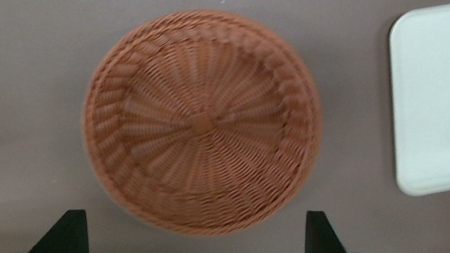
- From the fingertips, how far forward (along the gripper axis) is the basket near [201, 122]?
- 13.2in forward.
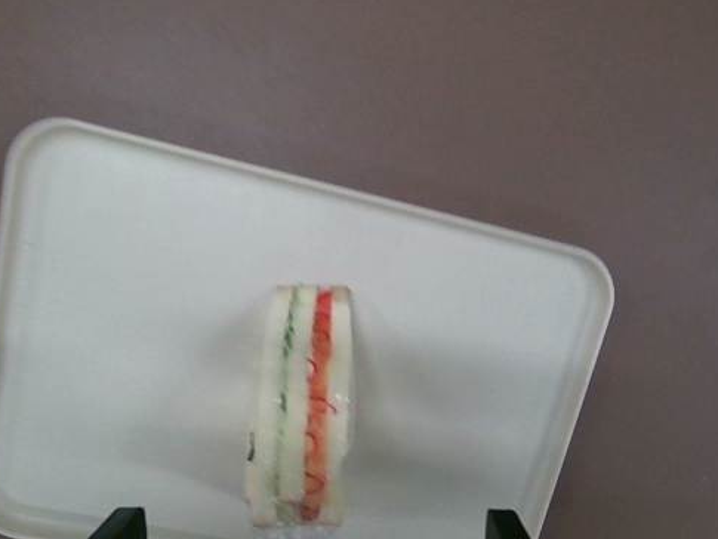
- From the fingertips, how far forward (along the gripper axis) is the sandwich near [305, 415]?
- 5.8in forward.
